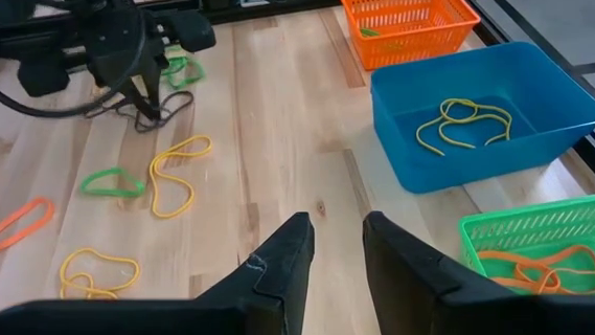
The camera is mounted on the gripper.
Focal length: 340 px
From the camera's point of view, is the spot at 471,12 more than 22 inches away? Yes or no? No.
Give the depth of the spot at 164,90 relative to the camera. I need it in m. 0.460 meters.
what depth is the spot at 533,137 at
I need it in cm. 28.2 centimeters.
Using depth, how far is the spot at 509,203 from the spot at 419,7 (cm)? 32.0 centimeters.
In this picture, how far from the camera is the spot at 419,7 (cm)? 48.9 centimeters.
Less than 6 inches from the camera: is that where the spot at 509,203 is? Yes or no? No.
